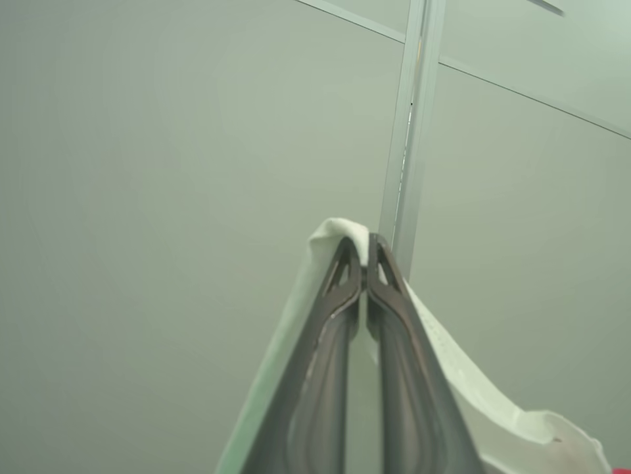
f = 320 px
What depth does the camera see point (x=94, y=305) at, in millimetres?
353 millimetres
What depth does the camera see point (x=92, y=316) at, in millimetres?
353 millimetres
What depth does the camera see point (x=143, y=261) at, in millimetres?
358 millimetres
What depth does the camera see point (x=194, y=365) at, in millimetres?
371 millimetres
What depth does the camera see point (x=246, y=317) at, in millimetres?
387 millimetres
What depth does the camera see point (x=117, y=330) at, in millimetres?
355 millimetres
